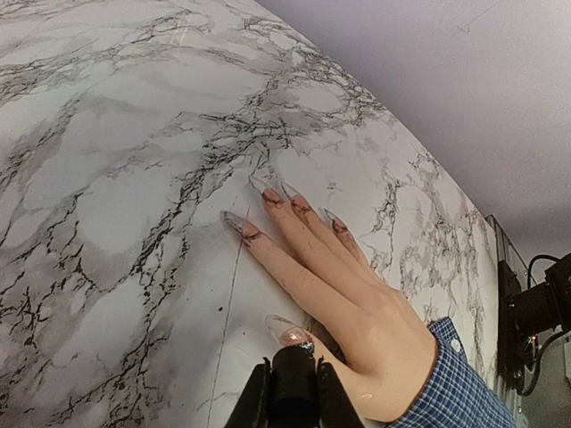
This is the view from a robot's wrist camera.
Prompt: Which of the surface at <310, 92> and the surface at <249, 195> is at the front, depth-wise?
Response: surface at <249, 195>

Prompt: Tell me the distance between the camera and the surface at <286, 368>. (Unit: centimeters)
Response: 8.6

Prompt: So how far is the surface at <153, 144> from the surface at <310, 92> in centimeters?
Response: 20.2

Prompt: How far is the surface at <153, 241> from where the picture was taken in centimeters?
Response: 14.2

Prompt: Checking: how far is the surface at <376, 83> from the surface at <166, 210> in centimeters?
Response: 42.0

